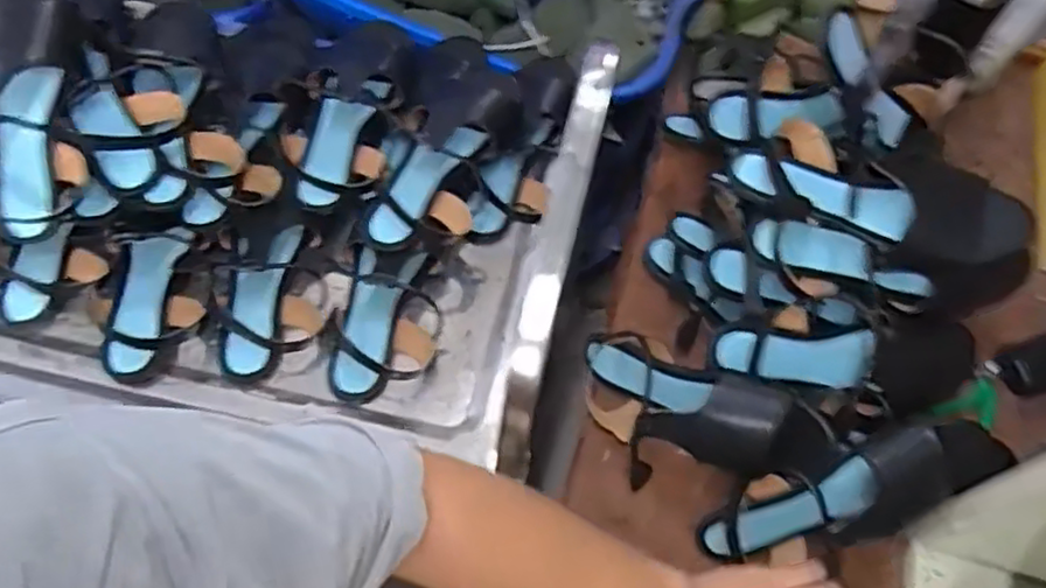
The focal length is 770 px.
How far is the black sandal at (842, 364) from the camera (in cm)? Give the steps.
Edges: (712, 362), (974, 359)
Real size ≈ 23.1 cm
Size in the image = √((974 - 712)² + (362 - 359)²) = 262 px
Distance = focal length · real size / size in the image = 770 · 23.1 / 262 = 67.9 cm
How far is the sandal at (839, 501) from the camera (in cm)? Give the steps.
Edges: (718, 559), (981, 427)
Real size ≈ 23.5 cm
Size in the image = √((981 - 718)² + (559 - 427)²) = 294 px
Distance = focal length · real size / size in the image = 770 · 23.5 / 294 = 61.5 cm
